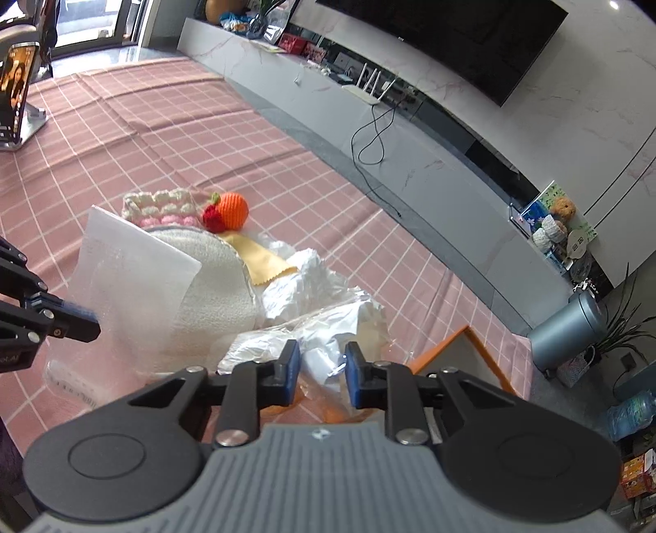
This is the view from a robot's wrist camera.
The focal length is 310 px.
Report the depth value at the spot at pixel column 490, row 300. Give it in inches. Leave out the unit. 52.4
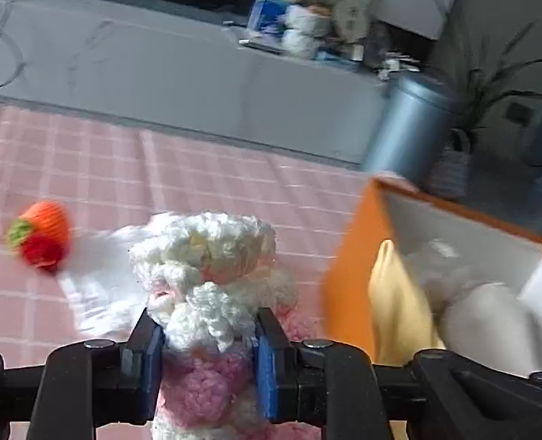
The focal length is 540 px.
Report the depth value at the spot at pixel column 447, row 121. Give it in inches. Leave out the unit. 65.9
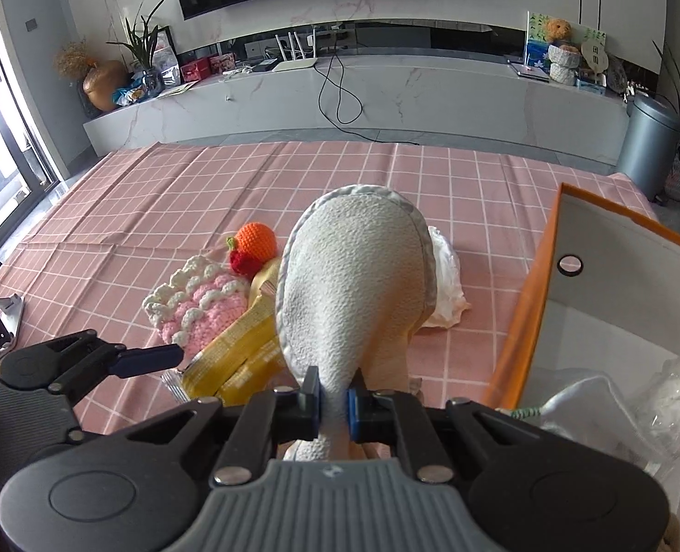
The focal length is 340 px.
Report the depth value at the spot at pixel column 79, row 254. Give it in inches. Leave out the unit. 16.7
